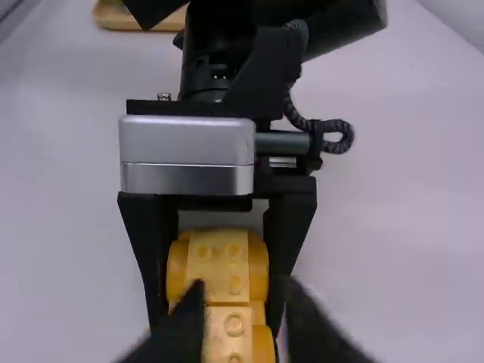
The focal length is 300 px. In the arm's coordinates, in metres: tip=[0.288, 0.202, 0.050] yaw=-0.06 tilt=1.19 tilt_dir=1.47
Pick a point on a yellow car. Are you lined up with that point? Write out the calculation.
Yellow car: pixel (218, 265)
Where the gripper would land, going straight down: (236, 336)
Error right in the image ~ -0.009 m
Error up in the image ~ 0.033 m
Image right, in the arm's axes = (cos(yaw), sin(yaw)) = (cos(-0.06), sin(-0.06)) = (0.998, -0.060)
Image up, in the arm's axes = (-sin(yaw), cos(yaw)) = (0.060, 0.998)
Move = error right * image right + error up * image up = -0.009 * (0.998, -0.060) + 0.033 * (0.060, 0.998) = (-0.007, 0.033) m
Target = tip + move = (0.288, 0.202) + (-0.007, 0.033) = (0.281, 0.235) m
Distance to move = sqrt((-0.007)**2 + 0.033**2) = 0.034 m
Lined up (within 0.02 m)? 0.034 >= 0.02, so no
